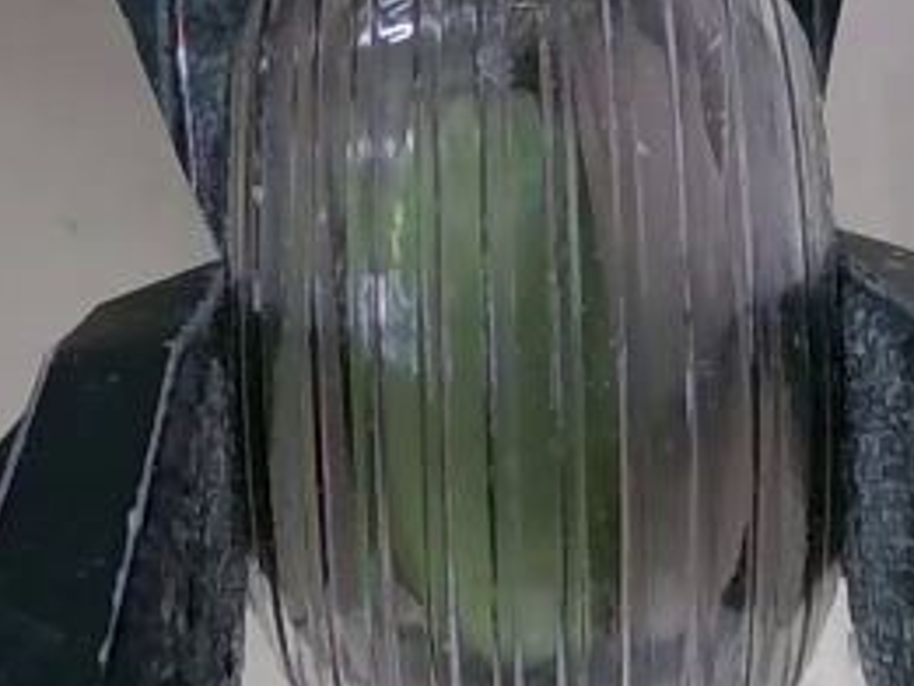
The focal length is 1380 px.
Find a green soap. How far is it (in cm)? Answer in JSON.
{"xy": [492, 316], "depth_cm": 8.3}
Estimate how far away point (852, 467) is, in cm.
8.9
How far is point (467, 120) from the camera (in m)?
0.09
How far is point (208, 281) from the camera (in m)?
0.10
